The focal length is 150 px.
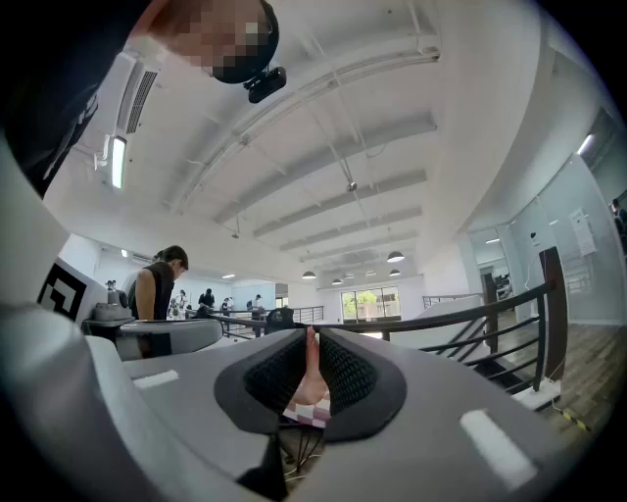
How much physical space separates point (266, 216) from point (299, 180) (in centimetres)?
175.9

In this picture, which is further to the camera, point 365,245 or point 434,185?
point 365,245

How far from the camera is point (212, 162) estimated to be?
1853 mm

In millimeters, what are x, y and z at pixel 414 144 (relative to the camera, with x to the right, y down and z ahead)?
(1888, -2017, 2056)

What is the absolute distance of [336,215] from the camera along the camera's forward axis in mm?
4308

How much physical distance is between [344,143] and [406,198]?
2.497 m

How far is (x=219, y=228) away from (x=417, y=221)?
21.069ft

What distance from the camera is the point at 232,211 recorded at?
3.500 metres

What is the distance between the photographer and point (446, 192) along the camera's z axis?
2261mm

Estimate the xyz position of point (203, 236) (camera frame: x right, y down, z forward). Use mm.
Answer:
(-3067, -473, 3603)

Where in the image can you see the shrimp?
(312, 385)

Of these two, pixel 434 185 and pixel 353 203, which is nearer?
pixel 434 185

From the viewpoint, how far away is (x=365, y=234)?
5.305m

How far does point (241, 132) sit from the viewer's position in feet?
5.041

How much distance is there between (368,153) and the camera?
2.196m

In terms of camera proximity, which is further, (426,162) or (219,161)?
(426,162)

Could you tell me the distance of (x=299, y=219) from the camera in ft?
13.634

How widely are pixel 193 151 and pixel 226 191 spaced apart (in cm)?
121.1
